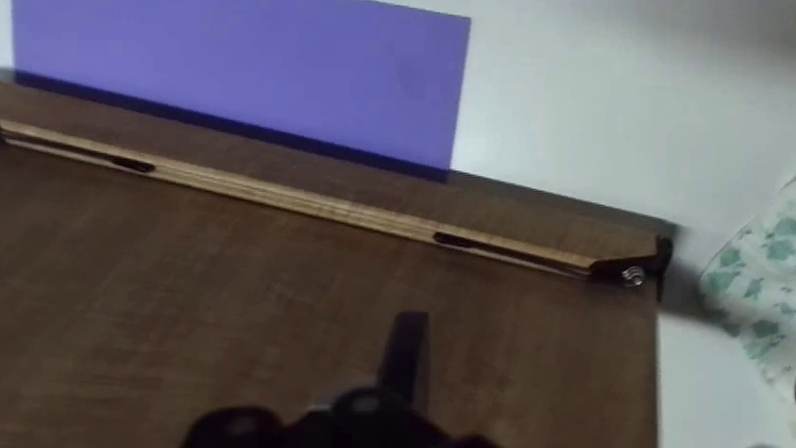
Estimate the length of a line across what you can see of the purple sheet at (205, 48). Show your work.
Real span ≈ 26.0 cm
Opposite edges: (12, 13), (459, 94)
Span in pixels = √((459 - 12)² + (94 - 13)²) = 454 px
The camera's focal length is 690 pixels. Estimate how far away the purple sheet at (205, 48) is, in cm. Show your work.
Depth = focal length × real span / span in pixels = 690 × 26.0 / 454 = 39.5 cm
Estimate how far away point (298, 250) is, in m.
0.352
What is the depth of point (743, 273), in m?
0.404
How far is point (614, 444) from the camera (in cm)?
29.2
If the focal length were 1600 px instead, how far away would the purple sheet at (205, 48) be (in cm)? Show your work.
Depth = focal length × real span / span in pixels = 1600 × 26.0 / 454 = 91.6 cm
